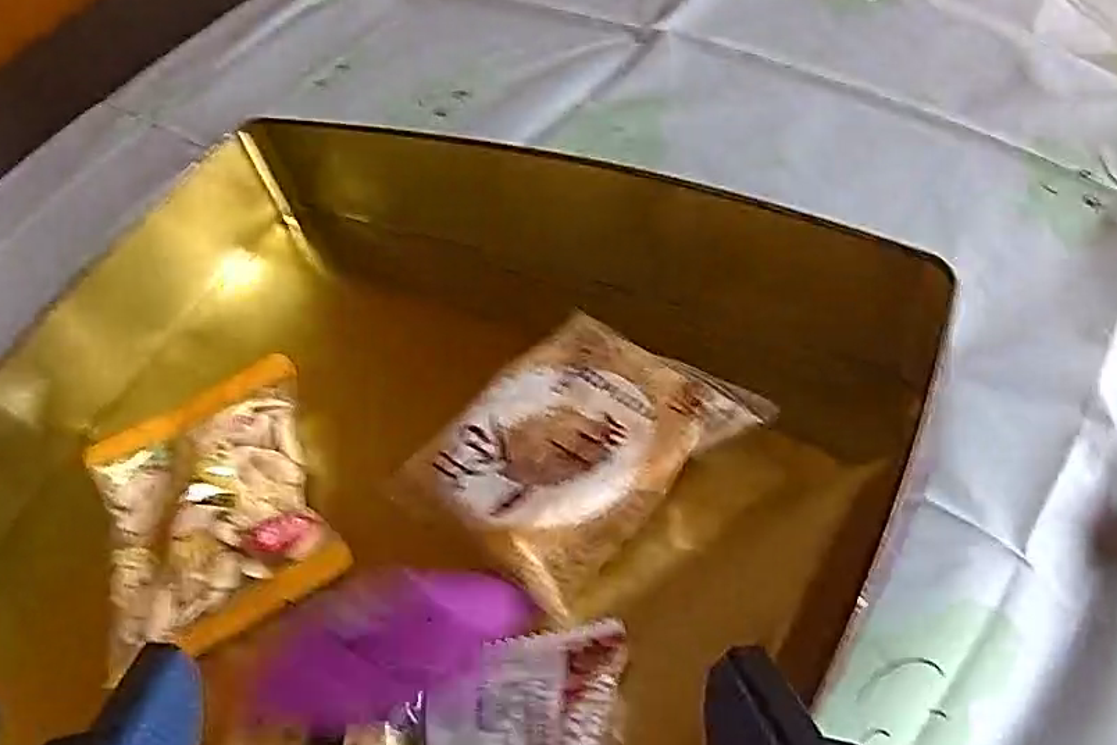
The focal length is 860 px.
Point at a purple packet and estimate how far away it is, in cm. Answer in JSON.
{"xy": [389, 640], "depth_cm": 19.7}
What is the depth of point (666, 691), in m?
0.20
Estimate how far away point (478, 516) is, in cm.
21.0
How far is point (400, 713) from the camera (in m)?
0.19
